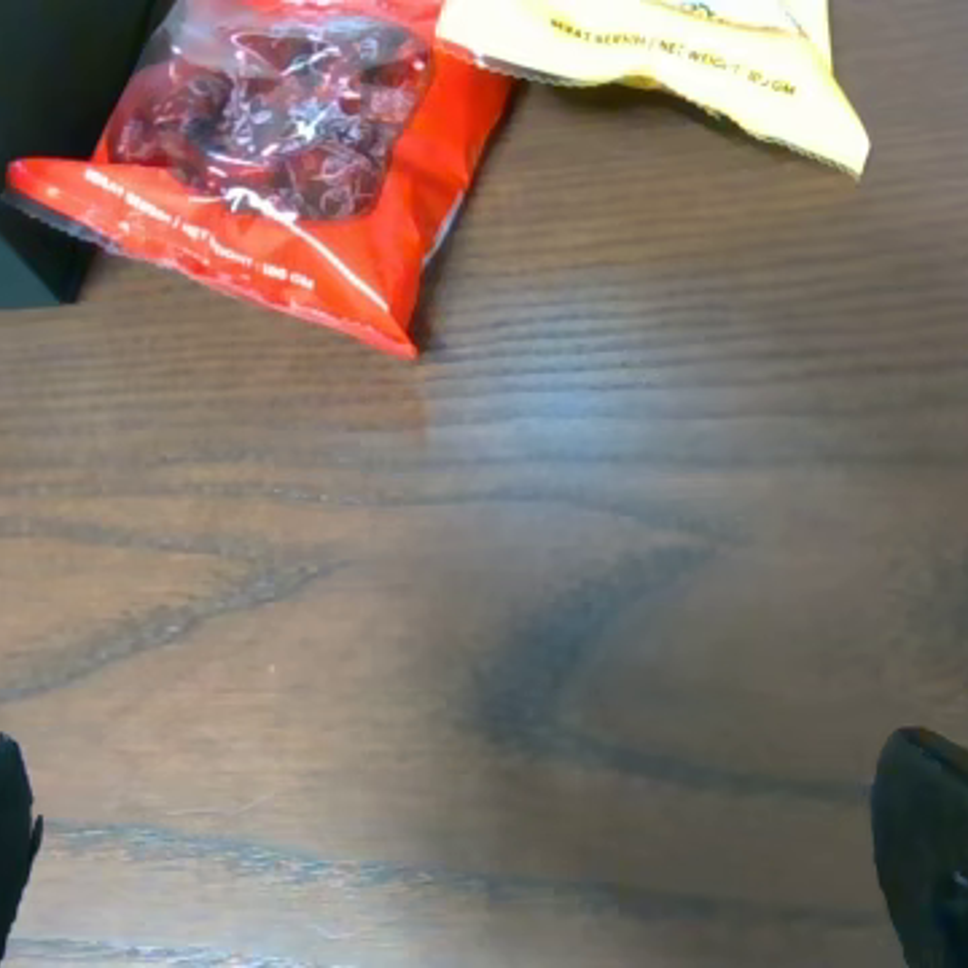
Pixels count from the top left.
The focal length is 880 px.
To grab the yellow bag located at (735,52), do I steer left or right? right
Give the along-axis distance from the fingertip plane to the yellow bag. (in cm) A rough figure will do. approx. 16 centimeters
